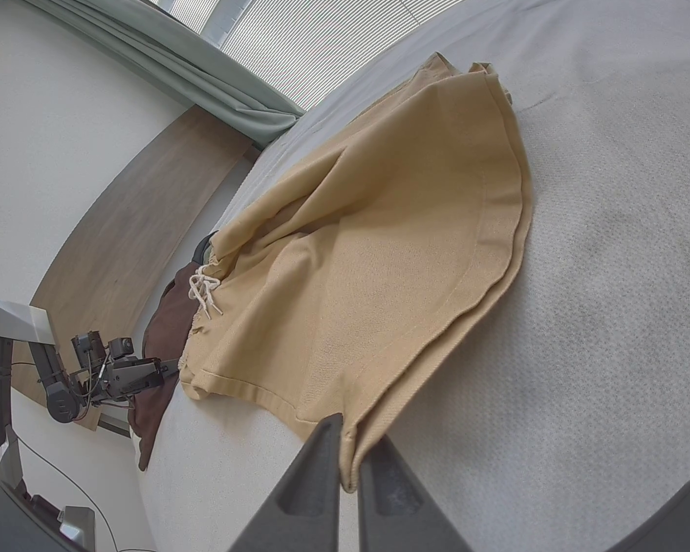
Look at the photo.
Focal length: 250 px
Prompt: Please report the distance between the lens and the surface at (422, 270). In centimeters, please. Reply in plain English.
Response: The distance between the lens and the surface at (422, 270) is 11.5 centimeters.

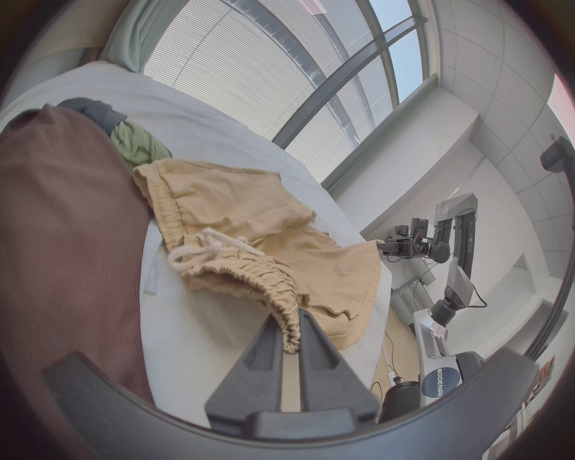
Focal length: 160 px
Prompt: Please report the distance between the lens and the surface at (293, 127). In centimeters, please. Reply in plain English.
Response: The distance between the lens and the surface at (293, 127) is 131.6 centimeters.

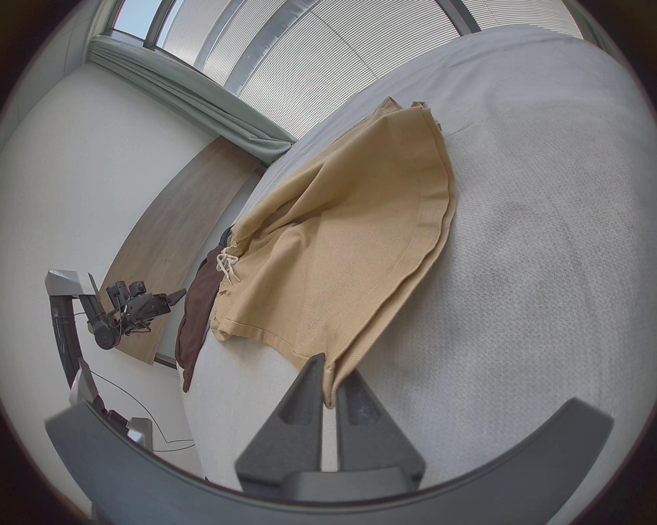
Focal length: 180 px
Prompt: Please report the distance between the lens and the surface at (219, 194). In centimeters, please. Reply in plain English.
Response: The distance between the lens and the surface at (219, 194) is 98.8 centimeters.

